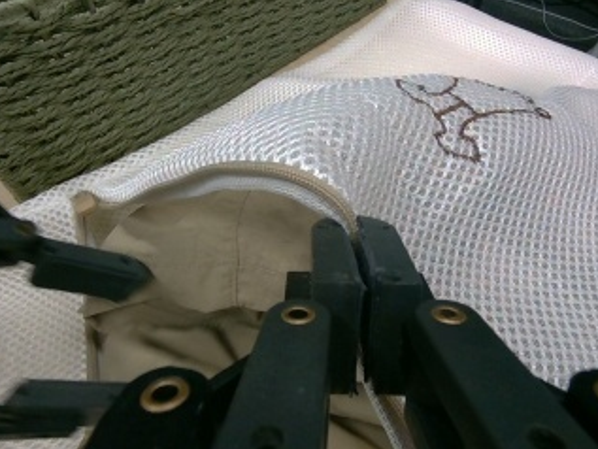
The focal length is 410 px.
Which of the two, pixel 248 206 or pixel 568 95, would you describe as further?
pixel 568 95

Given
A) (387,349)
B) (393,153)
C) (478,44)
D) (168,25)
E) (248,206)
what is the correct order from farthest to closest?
1. (478,44)
2. (168,25)
3. (393,153)
4. (248,206)
5. (387,349)

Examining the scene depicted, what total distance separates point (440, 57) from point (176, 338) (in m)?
0.32

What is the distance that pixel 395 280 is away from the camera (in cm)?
7.9

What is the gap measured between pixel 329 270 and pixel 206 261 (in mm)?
95

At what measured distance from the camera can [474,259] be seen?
0.18m

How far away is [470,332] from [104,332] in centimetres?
19.5

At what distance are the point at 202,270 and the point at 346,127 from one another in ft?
0.27

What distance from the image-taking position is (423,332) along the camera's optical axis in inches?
2.62

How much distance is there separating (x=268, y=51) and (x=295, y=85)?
1.30 inches

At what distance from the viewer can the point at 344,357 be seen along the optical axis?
0.260 ft

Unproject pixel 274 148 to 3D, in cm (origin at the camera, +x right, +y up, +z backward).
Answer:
(-0.8, 2.7, -14.4)

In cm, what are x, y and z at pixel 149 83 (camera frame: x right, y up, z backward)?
(-9.4, 8.9, -26.4)

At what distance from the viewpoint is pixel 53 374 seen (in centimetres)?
21.0

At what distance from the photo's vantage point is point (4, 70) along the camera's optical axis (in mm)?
199

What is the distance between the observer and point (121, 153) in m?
0.28

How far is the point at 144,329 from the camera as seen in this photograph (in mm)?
200

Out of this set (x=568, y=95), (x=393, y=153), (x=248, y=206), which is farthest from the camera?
(x=568, y=95)

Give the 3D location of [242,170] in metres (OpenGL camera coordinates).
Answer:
(-0.019, 0.018, -0.140)

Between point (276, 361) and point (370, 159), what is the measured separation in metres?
0.12

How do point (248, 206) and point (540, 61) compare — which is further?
point (540, 61)

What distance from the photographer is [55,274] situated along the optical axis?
0.15m

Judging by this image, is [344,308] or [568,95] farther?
[568,95]
